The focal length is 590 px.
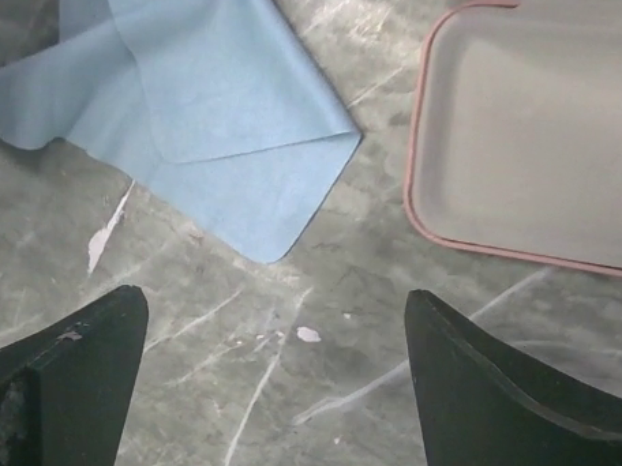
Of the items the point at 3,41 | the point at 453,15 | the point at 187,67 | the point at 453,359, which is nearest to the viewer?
the point at 453,359

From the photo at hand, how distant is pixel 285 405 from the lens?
0.688ft

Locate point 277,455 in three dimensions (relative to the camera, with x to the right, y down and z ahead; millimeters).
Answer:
(-12, 80, 213)

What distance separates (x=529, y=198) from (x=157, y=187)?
0.415 ft

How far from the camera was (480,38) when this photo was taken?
176mm

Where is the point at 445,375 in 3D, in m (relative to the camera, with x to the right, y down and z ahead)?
(0.024, 0.026, 0.108)

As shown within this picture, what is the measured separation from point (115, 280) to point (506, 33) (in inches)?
6.33

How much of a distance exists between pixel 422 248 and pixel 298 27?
8.2 centimetres

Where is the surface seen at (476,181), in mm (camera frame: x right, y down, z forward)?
(50, -16, 182)

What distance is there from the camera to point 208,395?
8.59 inches

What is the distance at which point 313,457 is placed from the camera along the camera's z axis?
20.9cm

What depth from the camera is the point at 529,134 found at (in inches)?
6.92

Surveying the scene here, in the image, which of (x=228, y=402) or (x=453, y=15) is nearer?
(x=453, y=15)

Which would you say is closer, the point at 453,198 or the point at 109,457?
the point at 109,457

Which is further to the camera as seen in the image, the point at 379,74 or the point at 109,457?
the point at 379,74

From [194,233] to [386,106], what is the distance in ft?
0.27

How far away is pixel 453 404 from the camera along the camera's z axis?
10.2 centimetres

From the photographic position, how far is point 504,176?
0.18 meters

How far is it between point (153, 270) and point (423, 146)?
10.7cm

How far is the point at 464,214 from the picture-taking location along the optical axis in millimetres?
184

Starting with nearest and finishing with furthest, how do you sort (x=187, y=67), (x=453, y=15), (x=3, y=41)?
(x=453, y=15)
(x=187, y=67)
(x=3, y=41)

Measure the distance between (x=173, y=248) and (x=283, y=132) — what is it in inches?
2.33

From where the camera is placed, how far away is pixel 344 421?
20.4cm
